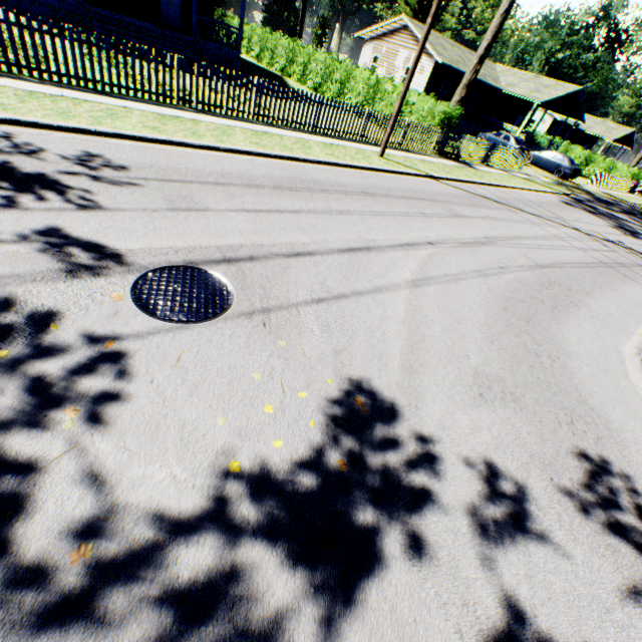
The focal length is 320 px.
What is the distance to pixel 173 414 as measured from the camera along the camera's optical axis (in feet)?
8.93

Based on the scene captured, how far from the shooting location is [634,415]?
4609mm

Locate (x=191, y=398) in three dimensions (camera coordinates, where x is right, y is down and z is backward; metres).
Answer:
(-1.17, 0.70, -2.88)

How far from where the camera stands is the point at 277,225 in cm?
594

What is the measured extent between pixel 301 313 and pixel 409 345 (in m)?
1.53

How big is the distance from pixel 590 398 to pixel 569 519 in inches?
90.8

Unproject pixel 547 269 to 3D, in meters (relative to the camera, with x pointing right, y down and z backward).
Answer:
(5.98, -1.37, -8.49)

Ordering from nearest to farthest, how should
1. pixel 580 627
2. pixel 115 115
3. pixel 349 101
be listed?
pixel 580 627, pixel 115 115, pixel 349 101

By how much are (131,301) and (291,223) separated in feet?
11.4

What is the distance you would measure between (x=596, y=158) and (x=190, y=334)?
52678 millimetres

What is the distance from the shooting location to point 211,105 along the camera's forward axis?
10.4 meters

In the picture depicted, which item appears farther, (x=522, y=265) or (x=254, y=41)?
(x=254, y=41)

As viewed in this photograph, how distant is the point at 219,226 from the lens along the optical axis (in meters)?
5.32

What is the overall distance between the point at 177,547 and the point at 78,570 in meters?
0.52

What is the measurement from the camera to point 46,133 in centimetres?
611

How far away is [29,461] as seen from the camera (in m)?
2.20

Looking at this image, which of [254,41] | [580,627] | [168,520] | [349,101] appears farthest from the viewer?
[254,41]

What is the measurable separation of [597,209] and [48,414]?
1076 inches

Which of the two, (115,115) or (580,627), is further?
(115,115)

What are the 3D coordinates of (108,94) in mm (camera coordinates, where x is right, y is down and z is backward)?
(-5747, -6127, -8695)

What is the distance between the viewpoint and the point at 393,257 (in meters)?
6.31

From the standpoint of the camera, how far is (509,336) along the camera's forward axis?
5.28 m

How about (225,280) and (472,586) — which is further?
(225,280)
